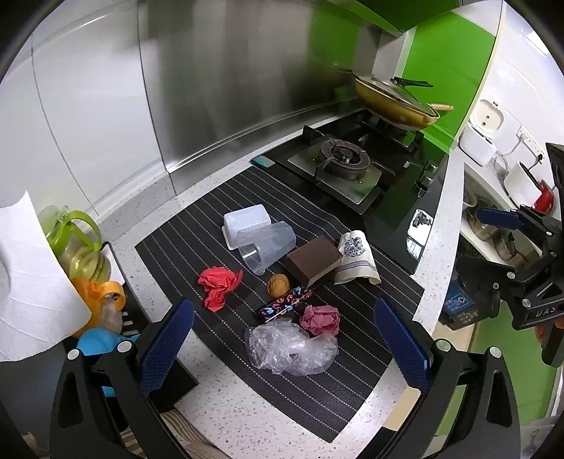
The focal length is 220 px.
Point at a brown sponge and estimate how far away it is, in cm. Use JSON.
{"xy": [312, 260], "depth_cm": 29.4}
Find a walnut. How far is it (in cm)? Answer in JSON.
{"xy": [279, 285], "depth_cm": 29.3}
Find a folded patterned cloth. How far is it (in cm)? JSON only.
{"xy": [357, 258], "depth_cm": 31.5}
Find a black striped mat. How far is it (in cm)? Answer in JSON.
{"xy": [197, 233], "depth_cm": 35.1}
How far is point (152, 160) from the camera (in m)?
0.312
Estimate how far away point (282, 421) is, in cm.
20.5
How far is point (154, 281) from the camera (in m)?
0.293
